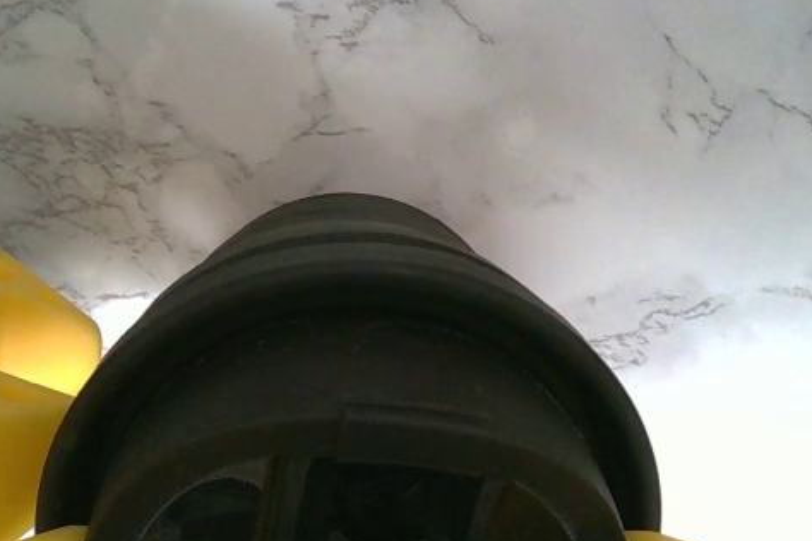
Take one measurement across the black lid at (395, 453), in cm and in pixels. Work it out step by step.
Actual size: about 8.2 cm
Opposite edges: (52, 453), (650, 453)
Apparent size = 650 - 52 = 598 px
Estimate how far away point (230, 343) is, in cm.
8.6
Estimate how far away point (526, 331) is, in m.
0.086
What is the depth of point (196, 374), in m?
0.085
